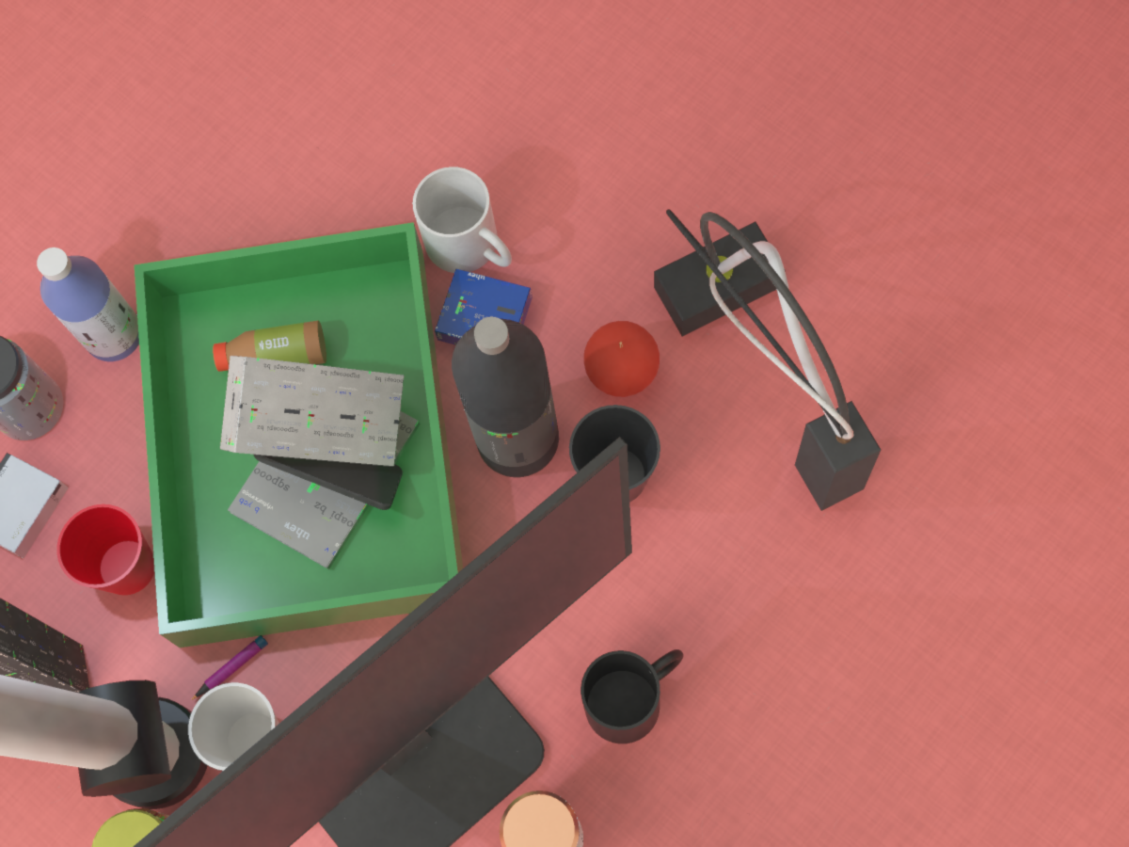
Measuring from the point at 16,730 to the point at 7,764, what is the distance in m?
0.389

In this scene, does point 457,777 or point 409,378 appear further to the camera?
point 409,378

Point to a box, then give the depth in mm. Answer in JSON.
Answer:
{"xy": [310, 411], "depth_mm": 1689}

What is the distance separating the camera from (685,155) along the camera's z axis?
1890 mm

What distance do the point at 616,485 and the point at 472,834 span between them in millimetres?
488

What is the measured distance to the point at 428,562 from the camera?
1.759 metres

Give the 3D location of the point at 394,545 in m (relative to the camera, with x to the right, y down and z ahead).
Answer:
(-0.177, 0.127, 1.766)

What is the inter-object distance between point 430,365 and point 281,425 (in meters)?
0.171

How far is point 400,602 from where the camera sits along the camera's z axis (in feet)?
5.563

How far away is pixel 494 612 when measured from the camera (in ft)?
4.625

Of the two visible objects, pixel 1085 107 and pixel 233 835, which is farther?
pixel 1085 107

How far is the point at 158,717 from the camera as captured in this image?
1.592m

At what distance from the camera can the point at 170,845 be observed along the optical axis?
1255 millimetres

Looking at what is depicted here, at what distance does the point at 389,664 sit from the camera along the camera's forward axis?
1.300 meters

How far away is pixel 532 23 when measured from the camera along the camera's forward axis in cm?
195.1

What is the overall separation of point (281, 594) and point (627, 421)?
40.0 centimetres

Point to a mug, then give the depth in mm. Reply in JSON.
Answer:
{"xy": [625, 694], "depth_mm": 1706}

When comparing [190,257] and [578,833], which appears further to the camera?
[190,257]

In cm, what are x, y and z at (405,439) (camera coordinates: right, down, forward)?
(-16.7, 1.6, 178.9)
